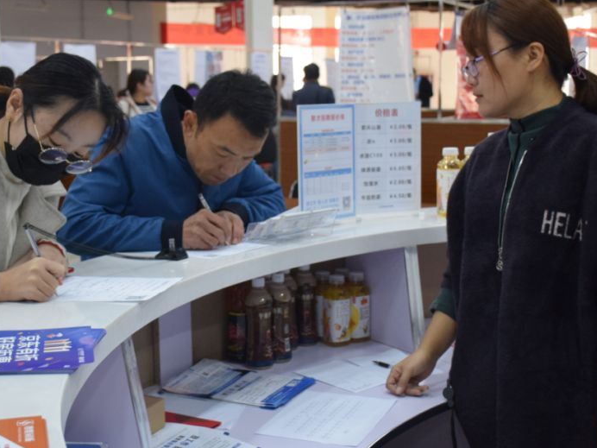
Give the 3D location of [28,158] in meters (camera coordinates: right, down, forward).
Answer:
(-0.57, -0.14, 1.69)

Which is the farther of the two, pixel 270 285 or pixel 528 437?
pixel 270 285

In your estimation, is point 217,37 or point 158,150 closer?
point 158,150

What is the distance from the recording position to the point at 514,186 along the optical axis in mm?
1626

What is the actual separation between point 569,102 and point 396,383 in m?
0.87

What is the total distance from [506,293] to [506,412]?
0.76 ft

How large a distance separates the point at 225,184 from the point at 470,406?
1.18 m

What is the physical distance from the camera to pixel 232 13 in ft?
42.8

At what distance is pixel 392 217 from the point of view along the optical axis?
9.34ft

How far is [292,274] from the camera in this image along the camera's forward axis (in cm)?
265

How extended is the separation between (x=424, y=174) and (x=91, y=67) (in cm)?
417

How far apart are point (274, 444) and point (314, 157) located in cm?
103

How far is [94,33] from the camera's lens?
15774mm

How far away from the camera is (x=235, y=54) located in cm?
1718

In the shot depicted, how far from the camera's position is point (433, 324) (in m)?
1.96

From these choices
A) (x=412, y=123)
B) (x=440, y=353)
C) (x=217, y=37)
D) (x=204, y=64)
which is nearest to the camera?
(x=440, y=353)

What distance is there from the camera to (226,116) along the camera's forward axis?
7.36 feet

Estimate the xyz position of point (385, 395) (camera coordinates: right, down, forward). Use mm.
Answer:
(231, 459, 2199)

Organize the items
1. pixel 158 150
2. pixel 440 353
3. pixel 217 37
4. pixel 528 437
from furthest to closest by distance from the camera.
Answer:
1. pixel 217 37
2. pixel 158 150
3. pixel 440 353
4. pixel 528 437

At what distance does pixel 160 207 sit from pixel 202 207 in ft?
0.50

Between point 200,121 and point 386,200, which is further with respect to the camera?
point 386,200

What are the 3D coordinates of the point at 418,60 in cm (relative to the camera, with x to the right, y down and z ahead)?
(274, -372, 1867)

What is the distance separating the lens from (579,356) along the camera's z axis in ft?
5.08
